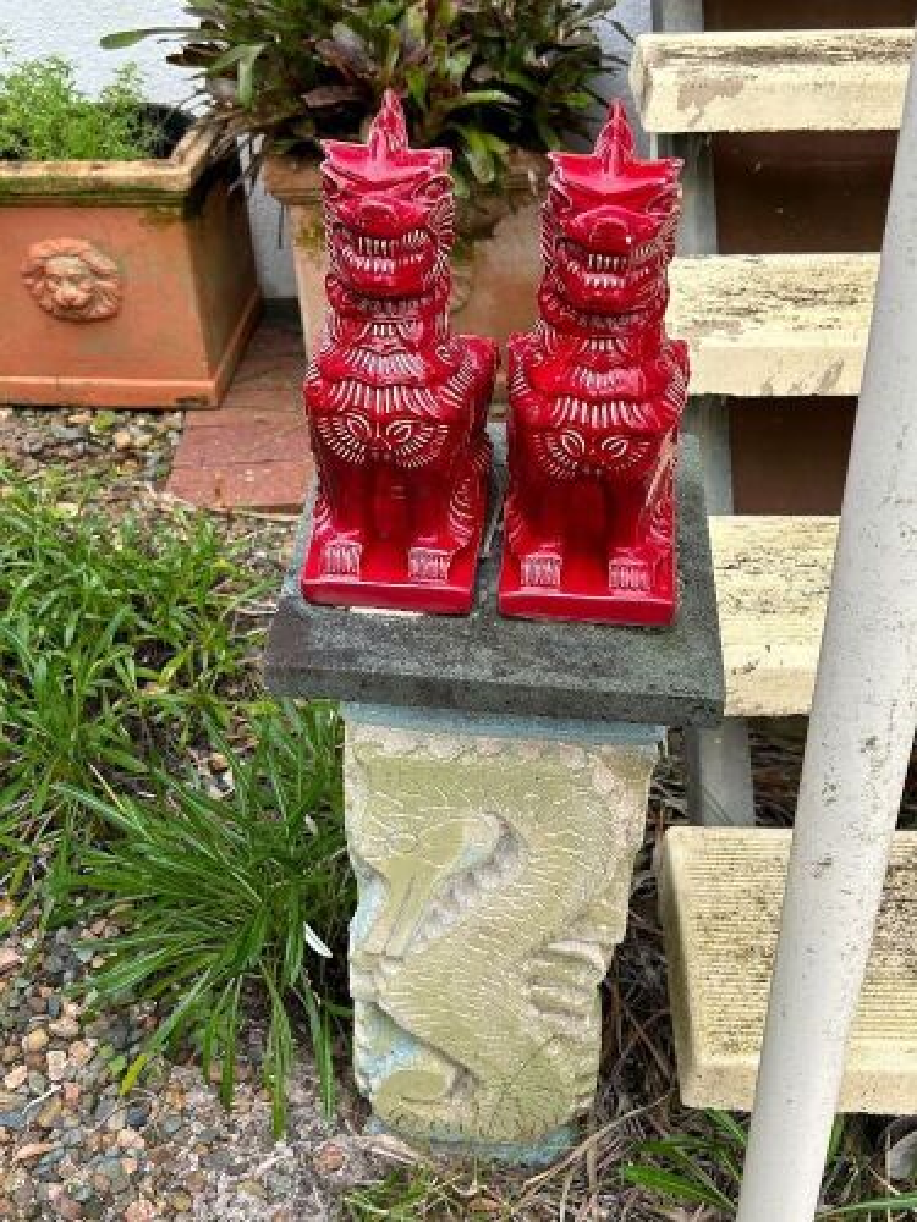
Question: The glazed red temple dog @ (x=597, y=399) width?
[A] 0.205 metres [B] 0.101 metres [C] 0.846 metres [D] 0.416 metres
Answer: B

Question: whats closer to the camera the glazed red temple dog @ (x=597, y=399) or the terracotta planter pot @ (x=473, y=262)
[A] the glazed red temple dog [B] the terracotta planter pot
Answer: A

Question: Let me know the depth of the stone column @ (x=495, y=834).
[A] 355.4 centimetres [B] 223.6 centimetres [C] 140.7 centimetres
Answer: C

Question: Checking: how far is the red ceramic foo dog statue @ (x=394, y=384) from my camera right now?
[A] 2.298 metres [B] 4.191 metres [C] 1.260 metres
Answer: C

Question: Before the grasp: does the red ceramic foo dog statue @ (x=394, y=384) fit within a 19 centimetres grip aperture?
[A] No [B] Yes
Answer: B

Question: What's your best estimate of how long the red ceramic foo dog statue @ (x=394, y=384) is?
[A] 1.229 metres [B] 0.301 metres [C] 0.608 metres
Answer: B

